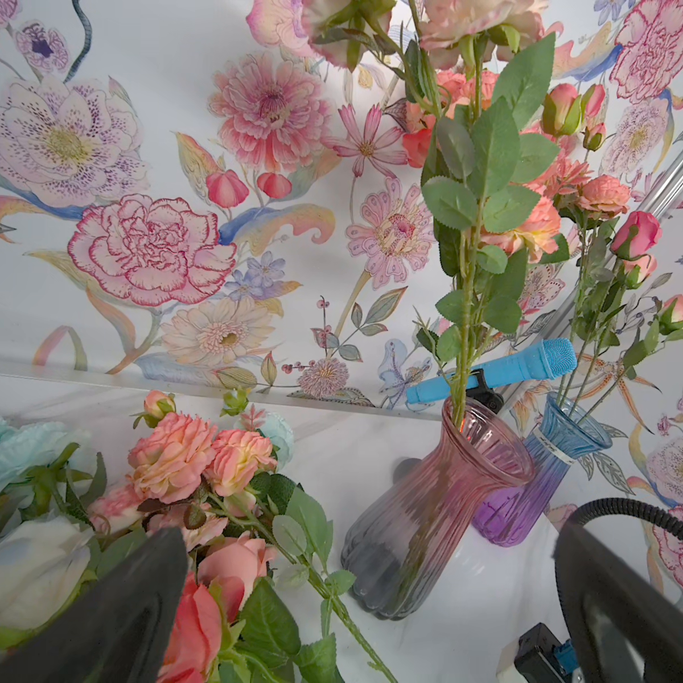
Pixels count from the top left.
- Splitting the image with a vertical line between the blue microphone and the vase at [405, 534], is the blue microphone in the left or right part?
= right
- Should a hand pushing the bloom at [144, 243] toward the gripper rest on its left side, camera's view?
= yes
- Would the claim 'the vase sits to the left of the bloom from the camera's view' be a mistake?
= yes
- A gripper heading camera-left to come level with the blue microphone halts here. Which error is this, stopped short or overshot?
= overshot
